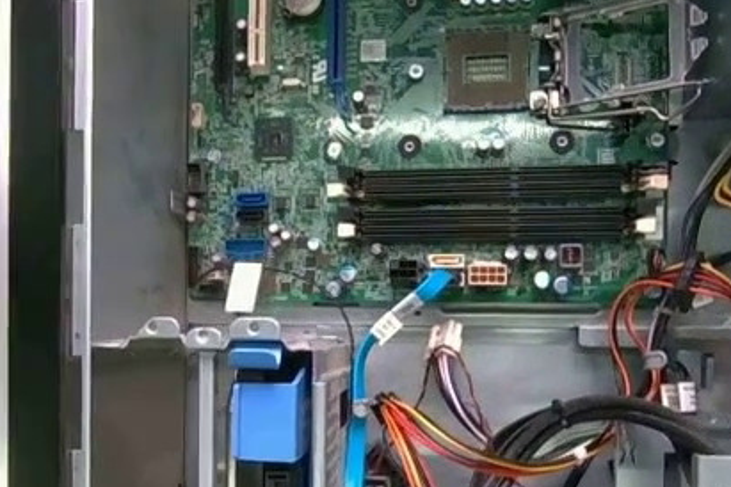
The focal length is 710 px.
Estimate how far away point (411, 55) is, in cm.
36.4
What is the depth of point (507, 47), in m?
0.353
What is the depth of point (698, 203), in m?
0.328
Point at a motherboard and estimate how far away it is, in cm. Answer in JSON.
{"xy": [386, 47], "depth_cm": 36.7}
